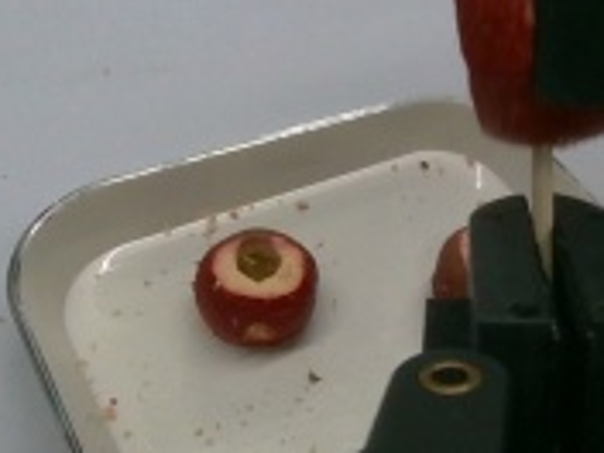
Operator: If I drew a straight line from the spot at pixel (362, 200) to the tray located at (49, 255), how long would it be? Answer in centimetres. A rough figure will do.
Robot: About 8 cm apart.
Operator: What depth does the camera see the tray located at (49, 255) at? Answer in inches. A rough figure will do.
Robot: Roughly 8 in.
